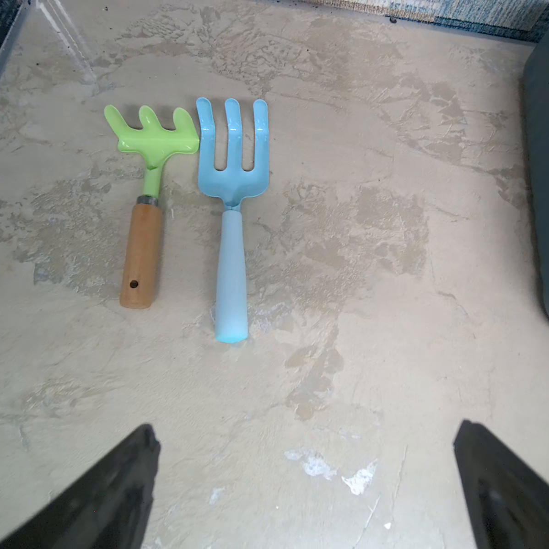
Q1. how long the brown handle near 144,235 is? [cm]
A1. 8.3 centimeters.

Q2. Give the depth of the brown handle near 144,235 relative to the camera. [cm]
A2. 25.1 centimeters.

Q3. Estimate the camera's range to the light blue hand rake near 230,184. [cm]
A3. 27.9 centimeters.

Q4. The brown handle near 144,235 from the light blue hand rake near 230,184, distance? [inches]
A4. 3.2 inches.

